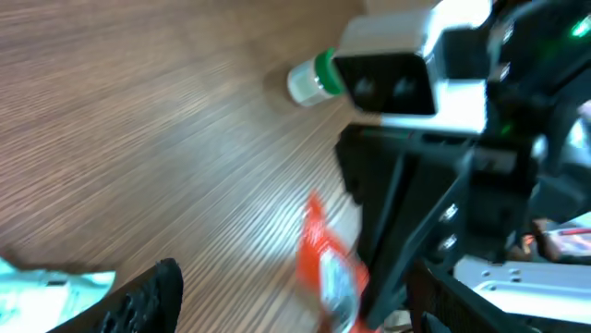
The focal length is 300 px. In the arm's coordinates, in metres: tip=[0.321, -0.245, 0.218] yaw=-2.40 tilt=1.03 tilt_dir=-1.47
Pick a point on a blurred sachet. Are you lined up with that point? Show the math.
Blurred sachet: at (330, 266)
Going straight down, the gripper lands at: (100, 262)
Error right in the image ~ 0.013 m
Error up in the image ~ 0.002 m
Image right, in the arm's axes = (cos(yaw), sin(yaw)) = (cos(-2.40), sin(-2.40)) = (-0.737, -0.675)
Image up, in the arm's axes = (-sin(yaw), cos(yaw)) = (0.675, -0.737)
Move = error right * image right + error up * image up = 0.013 * (-0.737, -0.675) + 0.002 * (0.675, -0.737) = (-0.008, -0.010) m
Target = tip + move = (0.321, -0.245) + (-0.008, -0.010) = (0.313, -0.255) m
Distance to move = sqrt((-0.008)**2 + (-0.010)**2) = 0.013 m
Lined up (within 0.02 m)? 0.013 < 0.02, so yes
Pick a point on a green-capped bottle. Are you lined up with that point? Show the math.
Green-capped bottle: at (311, 78)
Going straight down, the gripper lands at: (100, 262)
Error right in the image ~ 0.212 m
Error up in the image ~ 0.261 m
Image right, in the arm's axes = (cos(yaw), sin(yaw)) = (cos(-2.40), sin(-2.40)) = (-0.737, -0.675)
Image up, in the arm's axes = (-sin(yaw), cos(yaw)) = (0.675, -0.737)
Move = error right * image right + error up * image up = 0.212 * (-0.737, -0.675) + 0.261 * (0.675, -0.737) = (0.020, -0.335) m
Target = tip + move = (0.321, -0.245) + (0.020, -0.335) = (0.341, -0.580) m
Distance to move = sqrt(0.020**2 + (-0.335)**2) = 0.336 m
Lined up (within 0.02 m)? 0.336 >= 0.02, so no
